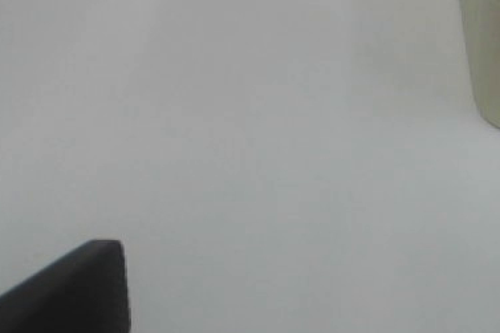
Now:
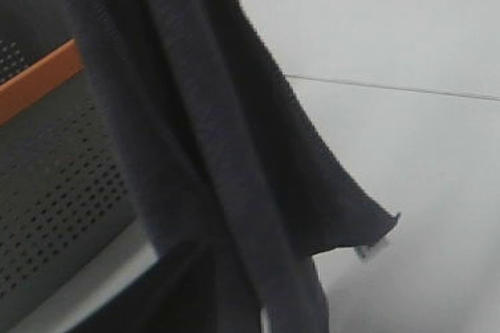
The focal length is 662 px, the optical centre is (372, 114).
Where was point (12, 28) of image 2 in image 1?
out of view
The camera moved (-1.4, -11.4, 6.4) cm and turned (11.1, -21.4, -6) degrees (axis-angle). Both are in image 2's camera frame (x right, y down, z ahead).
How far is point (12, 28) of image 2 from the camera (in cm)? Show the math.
Same point in image 1: out of view, so can't triangulate
Depth ≈ 57.8 cm
